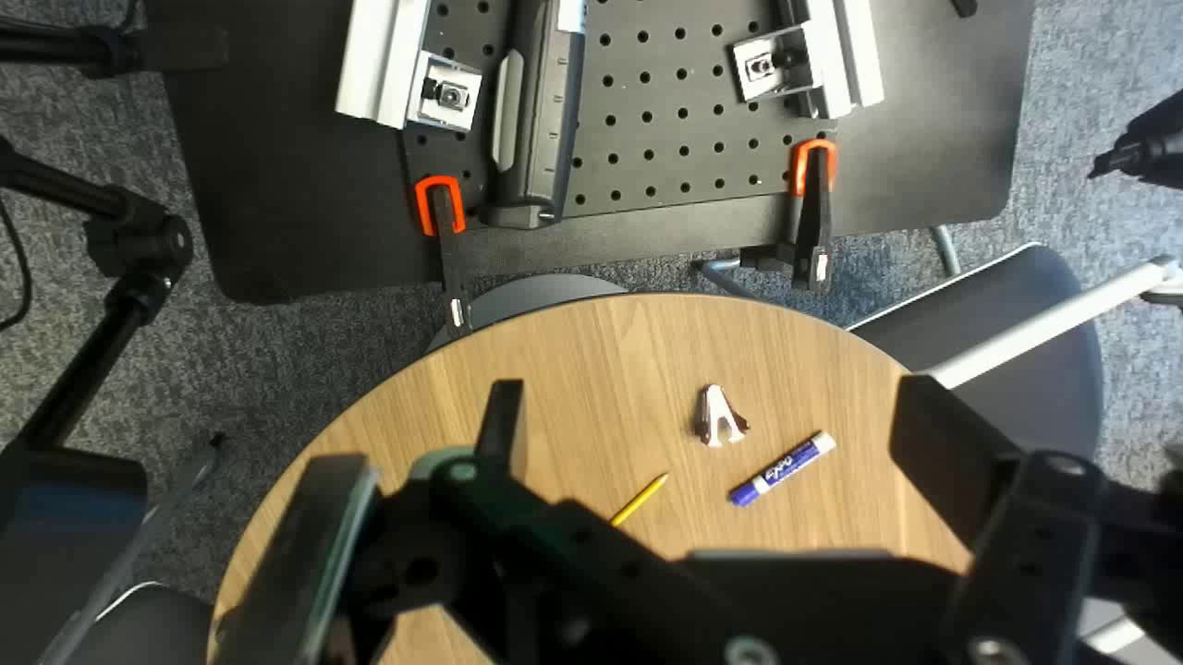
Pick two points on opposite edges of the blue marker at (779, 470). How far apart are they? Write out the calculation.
Physical size ≈ 12.8 cm
Opposite edges: (731, 502), (831, 437)
Size in the image = √((831 − 731)² + (502 − 437)²) = 119 px
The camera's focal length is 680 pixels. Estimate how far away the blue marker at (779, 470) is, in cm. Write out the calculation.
Distance from the camera = focal length × physical size / size in the image = 680 × 12.8 / 119 = 73.1 cm
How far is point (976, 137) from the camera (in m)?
0.53
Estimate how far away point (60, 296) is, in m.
1.21
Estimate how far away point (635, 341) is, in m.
0.66
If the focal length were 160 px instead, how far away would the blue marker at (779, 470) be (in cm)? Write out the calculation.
Distance from the camera = focal length × physical size / size in the image = 160 × 12.8 / 119 = 17.2 cm
